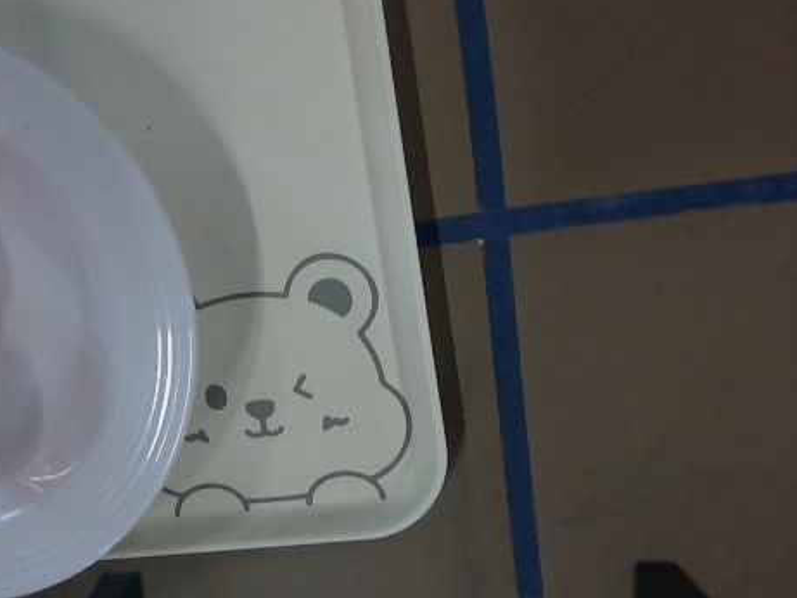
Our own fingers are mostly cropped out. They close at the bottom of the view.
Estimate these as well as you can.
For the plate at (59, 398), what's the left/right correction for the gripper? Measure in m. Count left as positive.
0.121
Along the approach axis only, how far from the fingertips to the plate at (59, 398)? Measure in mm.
169
